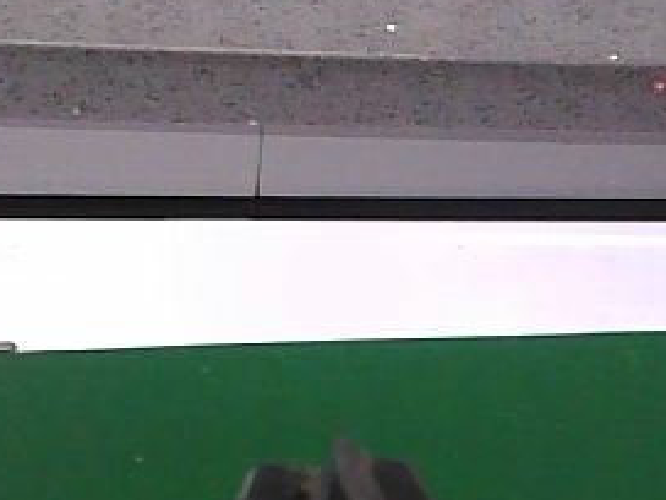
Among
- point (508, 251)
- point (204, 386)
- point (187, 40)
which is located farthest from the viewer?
point (508, 251)

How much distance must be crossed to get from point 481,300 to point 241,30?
0.571ft

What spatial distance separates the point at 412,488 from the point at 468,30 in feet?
1.682

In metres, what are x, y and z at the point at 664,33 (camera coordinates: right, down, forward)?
(0.171, -0.112, 0.624)

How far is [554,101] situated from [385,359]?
0.221 metres

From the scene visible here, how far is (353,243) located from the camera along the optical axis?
610mm

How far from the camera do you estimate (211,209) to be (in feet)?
2.036

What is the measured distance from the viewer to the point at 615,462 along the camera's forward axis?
39.6 centimetres

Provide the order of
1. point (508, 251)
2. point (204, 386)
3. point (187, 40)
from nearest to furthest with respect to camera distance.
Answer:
1. point (204, 386)
2. point (187, 40)
3. point (508, 251)

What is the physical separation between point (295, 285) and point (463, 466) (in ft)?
0.668

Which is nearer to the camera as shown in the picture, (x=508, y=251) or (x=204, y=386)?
(x=204, y=386)

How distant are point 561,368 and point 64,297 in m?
0.238

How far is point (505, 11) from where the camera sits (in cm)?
62.9

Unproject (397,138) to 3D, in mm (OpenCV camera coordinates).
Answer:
(33, -56, 608)

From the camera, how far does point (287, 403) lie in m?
0.406

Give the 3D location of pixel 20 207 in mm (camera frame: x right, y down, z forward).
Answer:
(-158, -22, 607)

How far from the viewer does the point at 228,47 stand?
1.849 ft

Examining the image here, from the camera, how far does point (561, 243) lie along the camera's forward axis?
628 millimetres

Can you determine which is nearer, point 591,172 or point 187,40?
point 187,40

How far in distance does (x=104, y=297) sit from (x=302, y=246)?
0.106 meters

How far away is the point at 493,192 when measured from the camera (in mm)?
640

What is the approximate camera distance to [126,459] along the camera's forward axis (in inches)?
14.86
